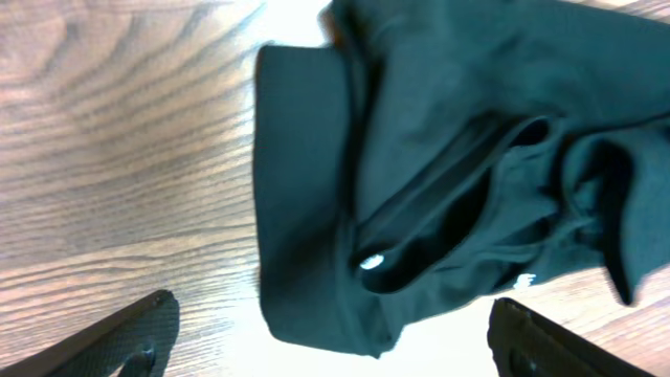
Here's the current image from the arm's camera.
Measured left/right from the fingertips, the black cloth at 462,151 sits 7.2 centimetres to the right.
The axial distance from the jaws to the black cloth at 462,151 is 11.3 centimetres.
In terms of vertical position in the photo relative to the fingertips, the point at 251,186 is further up.
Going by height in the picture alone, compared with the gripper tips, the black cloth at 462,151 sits higher.
